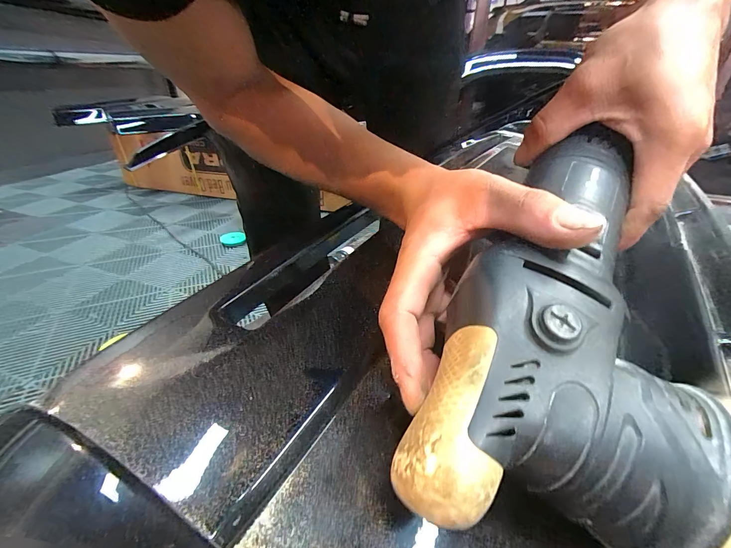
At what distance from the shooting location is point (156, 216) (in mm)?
1428

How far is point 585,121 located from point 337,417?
23.2cm

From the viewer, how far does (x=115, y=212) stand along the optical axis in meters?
1.465

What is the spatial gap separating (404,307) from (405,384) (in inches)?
1.51

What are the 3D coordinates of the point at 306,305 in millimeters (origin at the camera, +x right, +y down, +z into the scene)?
(-41, 22, 234)

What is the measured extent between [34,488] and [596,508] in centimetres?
22.9

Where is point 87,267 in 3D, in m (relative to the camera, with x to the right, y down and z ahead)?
(-0.863, -0.019, 1.032)

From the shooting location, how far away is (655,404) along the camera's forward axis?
124 mm

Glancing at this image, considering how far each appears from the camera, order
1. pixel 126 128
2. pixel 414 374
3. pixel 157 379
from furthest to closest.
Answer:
pixel 126 128 → pixel 157 379 → pixel 414 374

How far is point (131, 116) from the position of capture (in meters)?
1.410

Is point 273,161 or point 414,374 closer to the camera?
point 414,374

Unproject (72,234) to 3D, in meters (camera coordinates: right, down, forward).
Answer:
(-1.120, -0.151, 1.271)

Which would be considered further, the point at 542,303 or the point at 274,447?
the point at 274,447

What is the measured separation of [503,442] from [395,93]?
45.6cm

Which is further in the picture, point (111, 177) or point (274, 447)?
point (111, 177)

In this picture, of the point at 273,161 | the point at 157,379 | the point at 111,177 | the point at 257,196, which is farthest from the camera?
the point at 111,177

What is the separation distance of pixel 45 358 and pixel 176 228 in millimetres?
671

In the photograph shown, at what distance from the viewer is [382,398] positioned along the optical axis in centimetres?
19.7

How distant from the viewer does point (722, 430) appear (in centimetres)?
11.9

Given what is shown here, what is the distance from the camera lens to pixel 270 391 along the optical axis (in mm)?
184

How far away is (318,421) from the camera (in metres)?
0.181

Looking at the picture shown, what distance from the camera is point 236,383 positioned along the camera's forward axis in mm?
186

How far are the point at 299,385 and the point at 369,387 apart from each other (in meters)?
0.042
